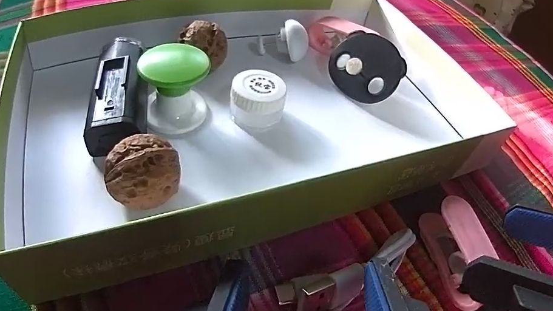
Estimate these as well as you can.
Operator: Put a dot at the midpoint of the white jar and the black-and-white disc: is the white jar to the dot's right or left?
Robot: left
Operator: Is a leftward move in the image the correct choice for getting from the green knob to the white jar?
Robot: no
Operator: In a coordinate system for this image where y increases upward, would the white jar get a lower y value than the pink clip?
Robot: no
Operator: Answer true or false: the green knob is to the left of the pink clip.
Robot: true
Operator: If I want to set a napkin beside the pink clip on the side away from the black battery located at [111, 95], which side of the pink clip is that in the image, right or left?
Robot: right
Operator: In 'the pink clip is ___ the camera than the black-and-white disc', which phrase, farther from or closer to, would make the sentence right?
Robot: closer to
